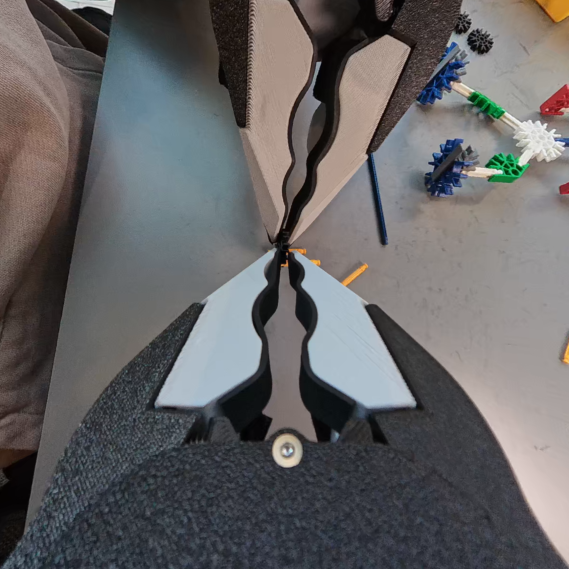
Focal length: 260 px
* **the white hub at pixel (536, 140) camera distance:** 8.1 inches
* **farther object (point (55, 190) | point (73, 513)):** Point (55, 190)
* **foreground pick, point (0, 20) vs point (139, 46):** Point (0, 20)
